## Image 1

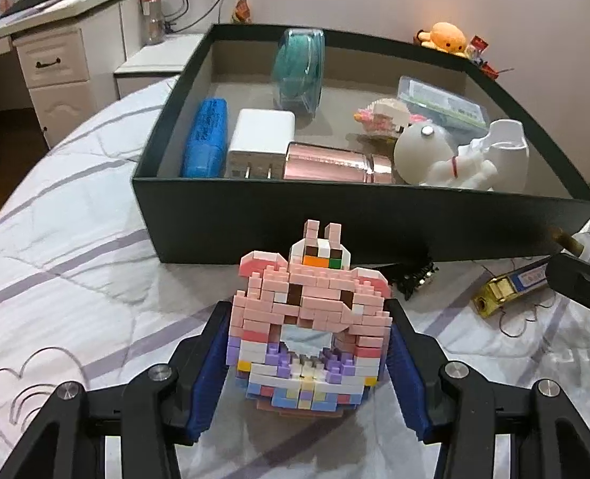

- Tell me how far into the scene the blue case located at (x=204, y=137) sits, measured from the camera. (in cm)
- 20.1 centimetres
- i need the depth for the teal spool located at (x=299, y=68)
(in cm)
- 22.0 centimetres
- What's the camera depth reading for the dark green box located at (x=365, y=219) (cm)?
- 14.1 centimetres
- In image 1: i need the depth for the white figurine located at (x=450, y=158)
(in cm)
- 17.3 centimetres
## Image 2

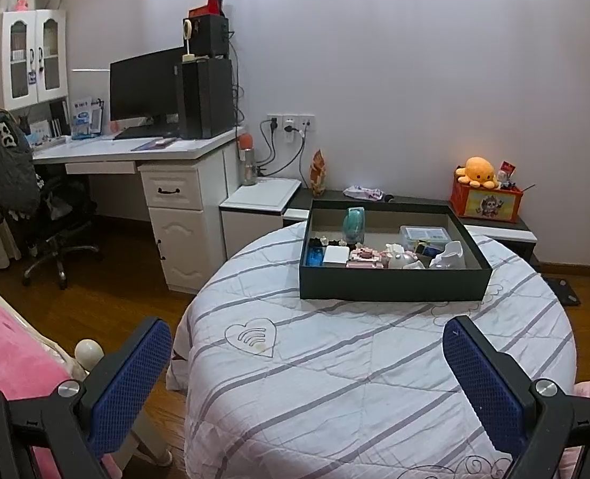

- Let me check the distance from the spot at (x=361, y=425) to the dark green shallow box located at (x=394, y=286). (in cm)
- 20.8 centimetres
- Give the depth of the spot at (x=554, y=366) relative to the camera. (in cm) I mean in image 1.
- 13.4 centimetres
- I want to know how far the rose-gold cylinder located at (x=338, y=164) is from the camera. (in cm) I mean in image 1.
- 14.9 centimetres
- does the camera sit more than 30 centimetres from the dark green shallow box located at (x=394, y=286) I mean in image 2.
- yep
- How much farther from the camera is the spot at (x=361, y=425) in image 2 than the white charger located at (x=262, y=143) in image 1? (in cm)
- 8.7 centimetres
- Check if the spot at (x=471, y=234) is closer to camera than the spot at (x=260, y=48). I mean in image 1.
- yep
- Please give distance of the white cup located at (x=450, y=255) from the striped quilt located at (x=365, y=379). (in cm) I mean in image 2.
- 23.1 centimetres
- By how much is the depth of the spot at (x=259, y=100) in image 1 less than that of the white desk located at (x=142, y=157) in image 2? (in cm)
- 101.1 centimetres
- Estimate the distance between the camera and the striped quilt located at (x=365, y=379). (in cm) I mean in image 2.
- 32.8 centimetres
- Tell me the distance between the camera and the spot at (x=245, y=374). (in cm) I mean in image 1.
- 8.7 centimetres
